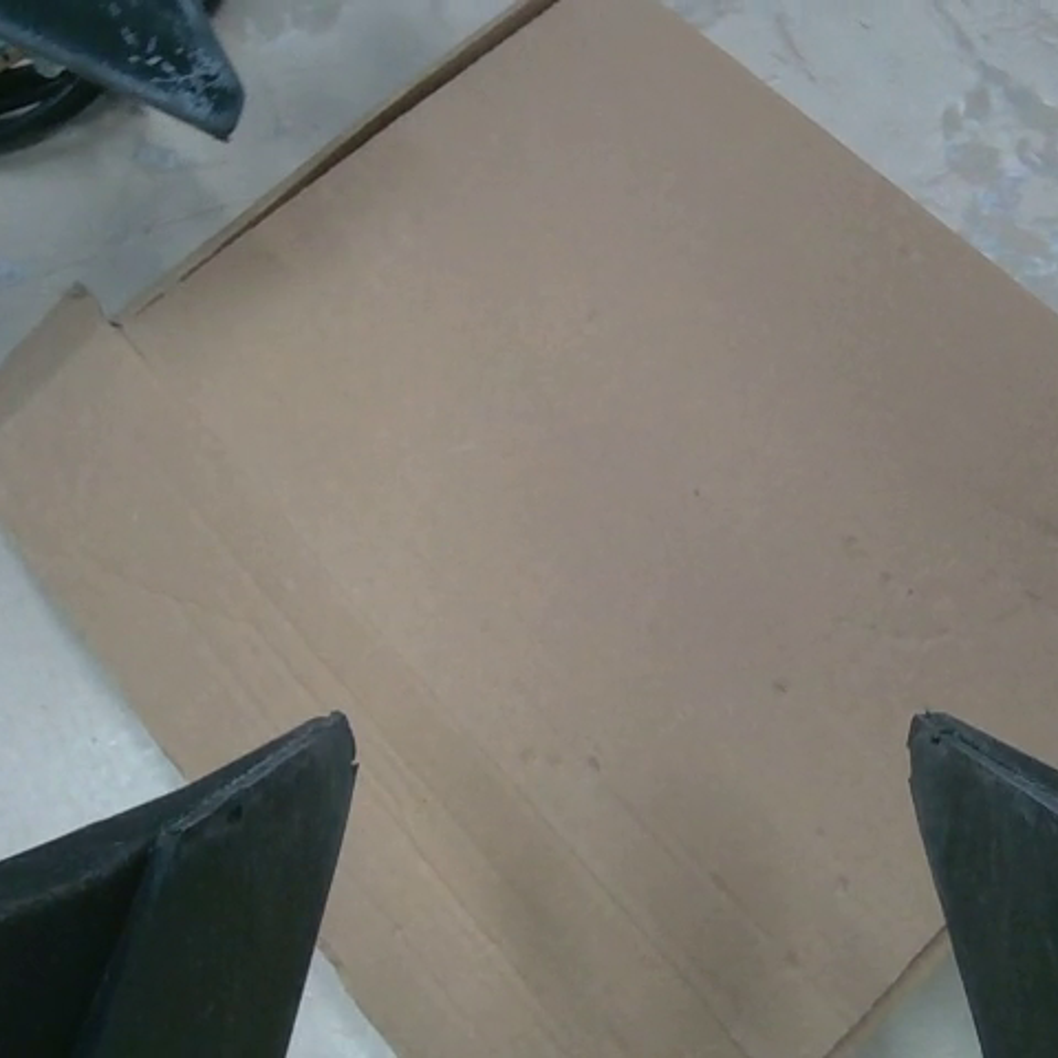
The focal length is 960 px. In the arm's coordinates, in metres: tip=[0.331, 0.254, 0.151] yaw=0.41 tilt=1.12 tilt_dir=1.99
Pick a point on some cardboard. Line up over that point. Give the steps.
Cardboard: at (589, 461)
Spot straight below the gripper: (646, 755)
Offset right in the image ~ -0.015 m
Offset up in the image ~ 0.072 m
Image right, in the arm's axes = (cos(yaw), sin(yaw)) = (cos(0.41), sin(0.41)) = (0.917, 0.399)
Image up, in the arm's axes = (-sin(yaw), cos(yaw)) = (-0.399, 0.917)
Move = offset right * image right + offset up * image up = -0.015 * (0.917, 0.399) + 0.072 * (-0.399, 0.917) = (-0.042, 0.060) m
Target = tip + move = (0.331, 0.254) + (-0.042, 0.060) = (0.289, 0.314) m
Length of the move = sqrt((-0.042)**2 + 0.060**2) = 0.073 m
Lined up to begin with (within 0.02 m)? 0.073 >= 0.02, so no
